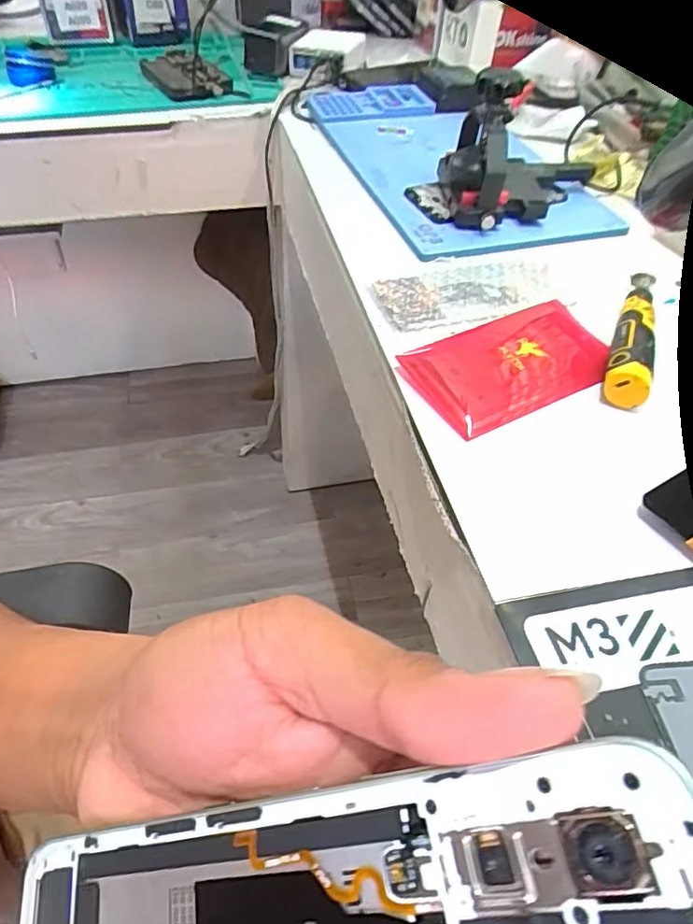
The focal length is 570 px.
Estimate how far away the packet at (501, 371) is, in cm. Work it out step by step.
Edges: (424, 400), (595, 337)
Actual span across the view ≈ 13.6 cm
Span in the image = √((595 - 424)² + (400 - 337)²) = 182 px
Distance from the camera = focal length · actual span / span in the image = 570 · 13.6 / 182 = 42.6 cm
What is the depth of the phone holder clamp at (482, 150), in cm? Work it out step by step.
Edges: (521, 75), (430, 220)
Actual span across the view ≈ 16.1 cm
Span in the image = √((521 - 430)² + (220 - 75)²) = 171 px
Distance from the camera = focal length · actual span / span in the image = 570 · 16.1 / 171 = 53.7 cm
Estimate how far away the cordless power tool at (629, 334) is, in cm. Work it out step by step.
Edges: (649, 274), (622, 411)
Actual span across the view ≈ 10.5 cm
Span in the image = √((649 - 622)² + (411 - 274)²) = 140 px
Distance from the camera = focal length · actual span / span in the image = 570 · 10.5 / 140 = 42.8 cm
